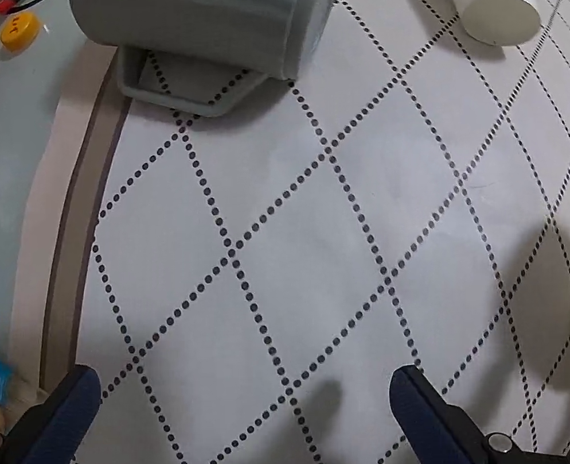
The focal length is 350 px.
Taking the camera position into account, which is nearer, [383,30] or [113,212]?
[113,212]

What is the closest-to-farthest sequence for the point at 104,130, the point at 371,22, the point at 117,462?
the point at 117,462
the point at 104,130
the point at 371,22

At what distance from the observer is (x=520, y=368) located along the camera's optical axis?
0.460 ft

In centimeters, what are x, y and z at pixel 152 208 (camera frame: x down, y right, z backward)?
(-1.1, -5.7, -14.5)

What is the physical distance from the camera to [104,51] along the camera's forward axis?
0.159 m

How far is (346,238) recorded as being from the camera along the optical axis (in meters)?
0.147

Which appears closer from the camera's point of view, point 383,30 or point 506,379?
point 506,379

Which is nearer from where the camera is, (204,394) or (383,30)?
(204,394)

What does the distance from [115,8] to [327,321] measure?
0.154 meters

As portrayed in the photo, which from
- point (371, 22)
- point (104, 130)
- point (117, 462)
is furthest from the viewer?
point (371, 22)

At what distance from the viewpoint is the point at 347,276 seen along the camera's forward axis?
0.144 meters

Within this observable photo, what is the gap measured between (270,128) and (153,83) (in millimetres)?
64

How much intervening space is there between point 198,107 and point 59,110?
81 mm

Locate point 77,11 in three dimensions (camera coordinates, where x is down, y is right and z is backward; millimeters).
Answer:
(-95, -82, -107)

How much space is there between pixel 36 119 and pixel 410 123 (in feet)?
0.656

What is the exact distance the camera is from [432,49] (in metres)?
0.170

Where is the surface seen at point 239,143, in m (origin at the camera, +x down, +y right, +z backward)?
(-0.039, -0.019, -0.152)

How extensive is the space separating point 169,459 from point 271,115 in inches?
6.38

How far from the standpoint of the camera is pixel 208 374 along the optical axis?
0.133 m

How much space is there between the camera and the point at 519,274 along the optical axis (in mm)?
149

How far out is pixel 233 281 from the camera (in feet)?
0.463

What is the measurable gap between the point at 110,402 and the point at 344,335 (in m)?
0.107

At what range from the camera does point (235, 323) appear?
0.138 meters
